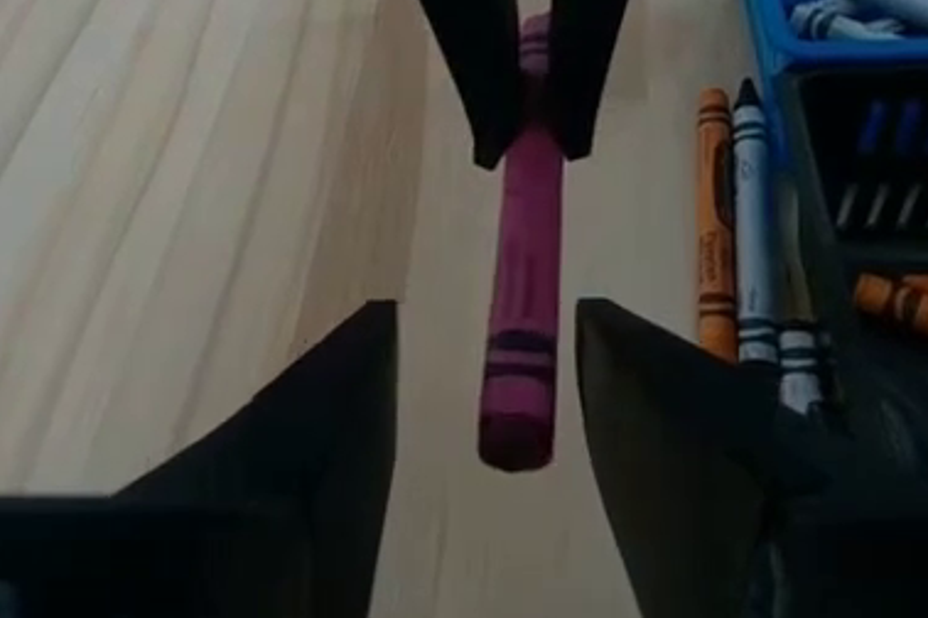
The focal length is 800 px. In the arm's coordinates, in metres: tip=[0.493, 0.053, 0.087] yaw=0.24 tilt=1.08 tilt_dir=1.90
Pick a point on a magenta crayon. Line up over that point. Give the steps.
Magenta crayon: pixel (516, 320)
Going straight down, the gripper lands at: (503, 342)
Error right in the picture ≈ 0.002 m
Error up in the picture ≈ -0.009 m (measured in the arm's xy plane; from this camera angle, the point appears above the landing spot)
Picture right, in the arm's axes = (cos(yaw), sin(yaw)) = (cos(0.24), sin(0.24)) = (0.971, 0.238)
Picture up, in the arm's axes = (-sin(yaw), cos(yaw)) = (-0.238, 0.971)
Move = error right * picture right + error up * picture up = 0.002 * (0.971, 0.238) + (-0.009) * (-0.238, 0.971) = (0.004, -0.008) m
Target = tip + move = (0.493, 0.053) + (0.004, -0.008) = (0.497, 0.045) m
Length of the move = sqrt(0.004^2 + (-0.008)^2) = 0.009 m
Already lined up (within 0.02 m)? 0.009 < 0.02, so yes
